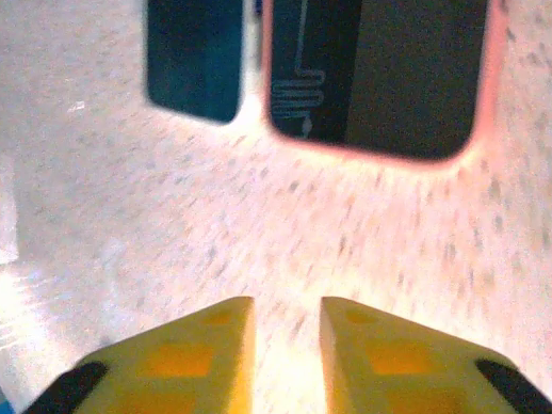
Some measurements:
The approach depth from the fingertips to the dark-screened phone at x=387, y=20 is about 5.0 cm.
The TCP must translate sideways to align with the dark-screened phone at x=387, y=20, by 2.7 cm to the right.
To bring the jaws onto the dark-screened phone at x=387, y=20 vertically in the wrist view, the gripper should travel 5.7 cm up.
